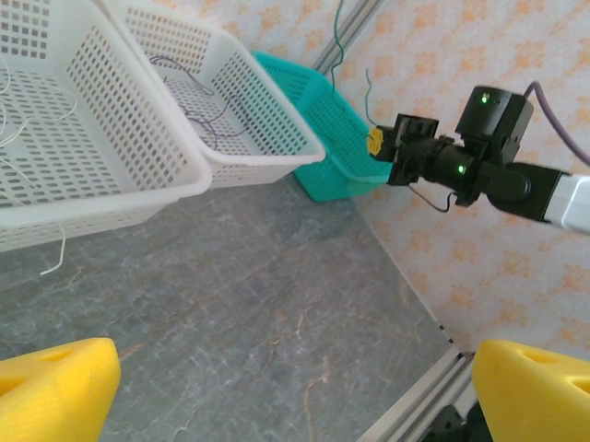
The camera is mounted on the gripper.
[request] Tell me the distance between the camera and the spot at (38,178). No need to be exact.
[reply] 382 mm
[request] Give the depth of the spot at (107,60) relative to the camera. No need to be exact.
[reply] 459 mm
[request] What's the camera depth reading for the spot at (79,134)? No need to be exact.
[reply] 454 mm
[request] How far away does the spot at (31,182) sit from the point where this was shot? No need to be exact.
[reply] 372 mm
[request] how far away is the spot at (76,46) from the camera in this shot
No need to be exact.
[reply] 479 mm
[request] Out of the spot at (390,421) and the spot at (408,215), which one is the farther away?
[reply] The spot at (408,215)
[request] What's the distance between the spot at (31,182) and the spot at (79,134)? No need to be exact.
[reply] 108 mm
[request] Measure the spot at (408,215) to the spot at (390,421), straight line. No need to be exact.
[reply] 453 mm
